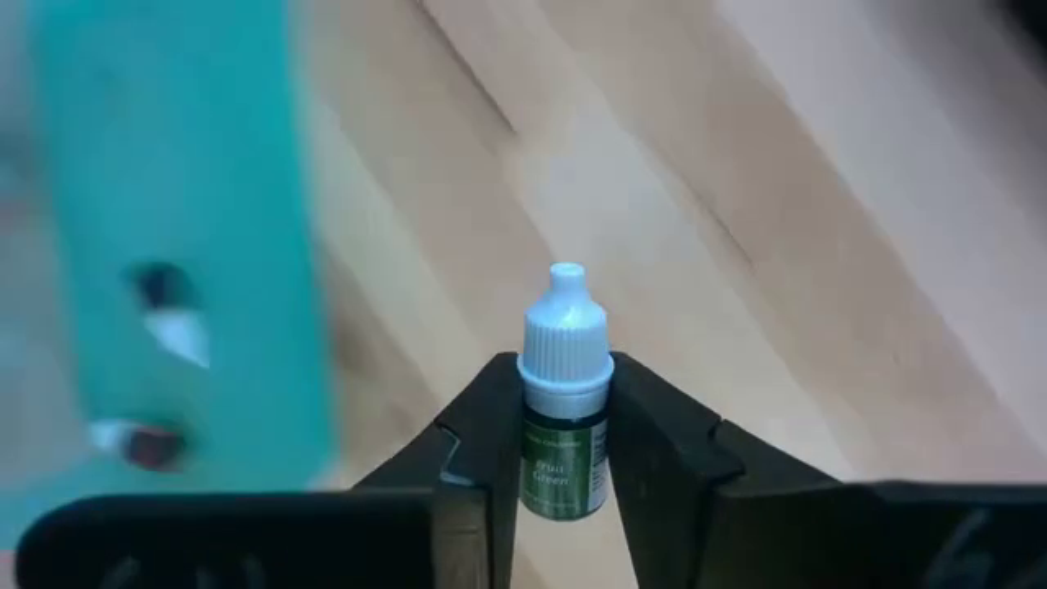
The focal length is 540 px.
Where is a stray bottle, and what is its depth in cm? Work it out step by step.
Pixel: (565, 365)
Edge pixels: (565, 264), (565, 519)
Apparent span = 519 − 264 = 255 px
True span ≈ 4.7 cm
Depth = focal length × true span ÷ apparent span = 540 × 4.7 ÷ 255 = 10.0 cm
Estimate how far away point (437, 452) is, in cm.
6.7
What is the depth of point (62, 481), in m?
0.302
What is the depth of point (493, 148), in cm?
19.8
